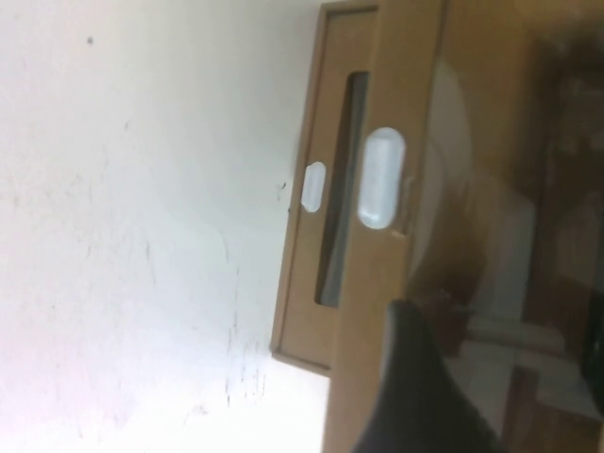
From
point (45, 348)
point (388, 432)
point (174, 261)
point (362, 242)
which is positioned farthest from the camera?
point (174, 261)

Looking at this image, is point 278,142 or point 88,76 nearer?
point 88,76

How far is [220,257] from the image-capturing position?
41.3cm

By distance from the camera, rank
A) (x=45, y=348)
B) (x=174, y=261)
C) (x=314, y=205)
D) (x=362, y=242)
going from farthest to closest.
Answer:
(x=314, y=205) > (x=174, y=261) > (x=45, y=348) > (x=362, y=242)

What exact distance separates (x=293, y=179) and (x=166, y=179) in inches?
5.57

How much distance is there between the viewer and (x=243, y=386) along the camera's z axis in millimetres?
451

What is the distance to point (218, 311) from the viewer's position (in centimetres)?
41.7

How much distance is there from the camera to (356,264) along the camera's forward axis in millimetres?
235

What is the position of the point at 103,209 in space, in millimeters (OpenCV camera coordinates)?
(-109, -13, 326)

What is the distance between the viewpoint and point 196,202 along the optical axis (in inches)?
15.22

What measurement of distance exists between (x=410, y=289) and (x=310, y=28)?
31.6 centimetres

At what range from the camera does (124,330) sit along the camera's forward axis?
34.8 cm

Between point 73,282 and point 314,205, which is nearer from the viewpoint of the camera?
point 73,282

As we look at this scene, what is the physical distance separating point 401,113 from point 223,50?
20.3 cm

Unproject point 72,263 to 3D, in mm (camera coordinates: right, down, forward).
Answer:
(-121, 17, 313)

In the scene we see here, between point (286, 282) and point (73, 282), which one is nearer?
point (73, 282)

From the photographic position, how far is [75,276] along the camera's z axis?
0.315 meters

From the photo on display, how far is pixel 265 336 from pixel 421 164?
276 mm

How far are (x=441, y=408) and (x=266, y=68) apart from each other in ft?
1.282

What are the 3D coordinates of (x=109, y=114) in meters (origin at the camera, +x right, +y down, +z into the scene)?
(-0.104, -0.067, 0.323)

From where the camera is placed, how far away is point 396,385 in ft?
0.268

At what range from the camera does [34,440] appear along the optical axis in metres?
0.305

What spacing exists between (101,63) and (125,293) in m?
0.133
